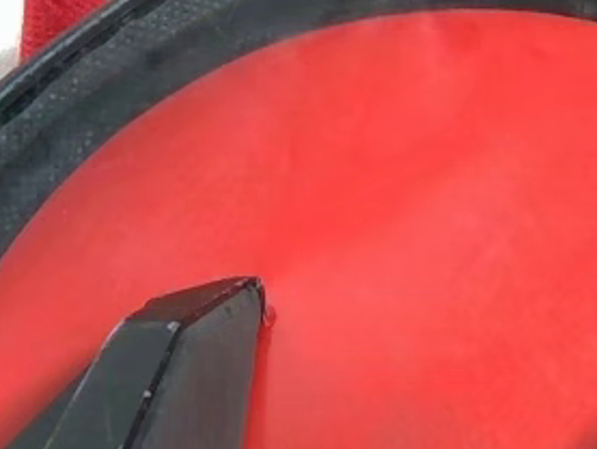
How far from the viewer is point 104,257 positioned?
0.358ft

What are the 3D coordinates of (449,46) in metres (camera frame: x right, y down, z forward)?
(0.023, -0.027, 0.130)

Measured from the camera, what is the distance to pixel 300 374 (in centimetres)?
10.4

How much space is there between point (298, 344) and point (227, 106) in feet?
0.12

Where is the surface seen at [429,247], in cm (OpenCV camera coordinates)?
(1.8, 0.3, 11.3)

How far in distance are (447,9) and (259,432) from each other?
0.234 ft

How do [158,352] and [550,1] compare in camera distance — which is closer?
[158,352]

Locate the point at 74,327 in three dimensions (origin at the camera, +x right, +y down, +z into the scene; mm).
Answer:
(-25, 12, 104)

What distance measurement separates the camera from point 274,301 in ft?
0.36

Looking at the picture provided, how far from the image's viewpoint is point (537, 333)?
10.7cm

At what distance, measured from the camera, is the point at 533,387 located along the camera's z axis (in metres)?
0.10

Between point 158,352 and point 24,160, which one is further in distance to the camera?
point 24,160

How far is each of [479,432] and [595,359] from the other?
0.02 meters

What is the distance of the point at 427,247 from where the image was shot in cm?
11.3

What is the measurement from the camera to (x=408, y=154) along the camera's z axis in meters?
0.12

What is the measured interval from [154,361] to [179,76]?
5.6 centimetres

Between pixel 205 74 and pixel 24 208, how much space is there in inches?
1.20

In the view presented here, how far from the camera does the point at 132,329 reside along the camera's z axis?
84 mm

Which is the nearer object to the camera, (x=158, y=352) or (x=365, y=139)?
(x=158, y=352)

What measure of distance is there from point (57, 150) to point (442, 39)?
0.06m

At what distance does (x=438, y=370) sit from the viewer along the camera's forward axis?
104 millimetres
